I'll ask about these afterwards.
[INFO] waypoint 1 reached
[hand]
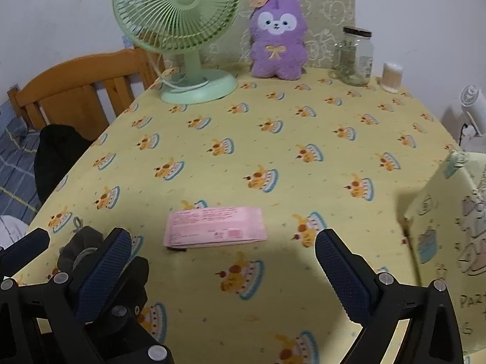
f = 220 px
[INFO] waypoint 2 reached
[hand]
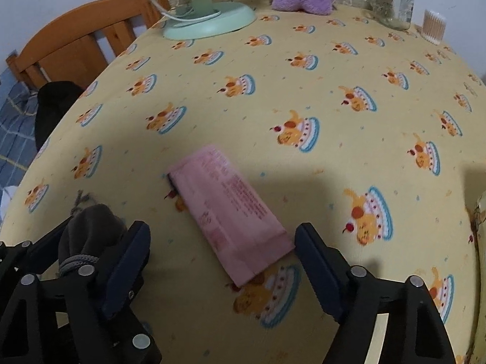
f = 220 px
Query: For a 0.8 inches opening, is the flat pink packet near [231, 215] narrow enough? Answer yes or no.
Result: no
